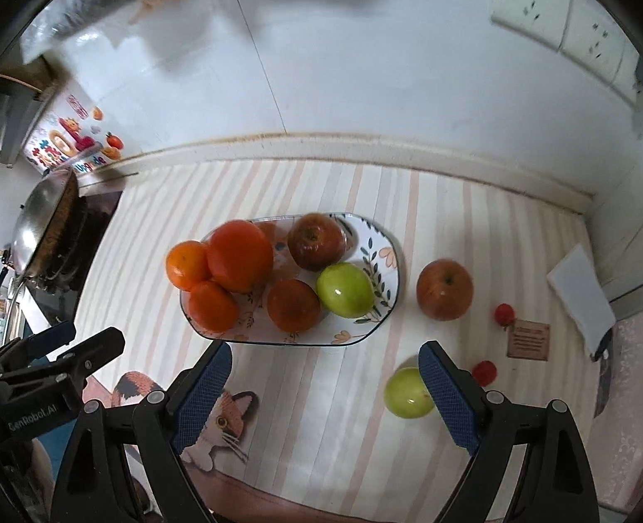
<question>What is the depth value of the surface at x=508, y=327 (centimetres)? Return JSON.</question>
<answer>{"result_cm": 24.8}</answer>
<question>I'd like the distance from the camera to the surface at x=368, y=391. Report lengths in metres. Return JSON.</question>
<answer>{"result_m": 0.252}</answer>
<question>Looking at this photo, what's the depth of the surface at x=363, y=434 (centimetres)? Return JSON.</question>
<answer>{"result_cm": 23.2}</answer>
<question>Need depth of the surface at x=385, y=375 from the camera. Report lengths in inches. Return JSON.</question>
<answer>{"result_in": 10.1}</answer>
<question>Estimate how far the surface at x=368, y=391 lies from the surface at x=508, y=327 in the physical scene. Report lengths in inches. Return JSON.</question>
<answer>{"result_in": 7.5}</answer>
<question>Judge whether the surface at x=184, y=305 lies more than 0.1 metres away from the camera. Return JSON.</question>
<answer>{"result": true}</answer>
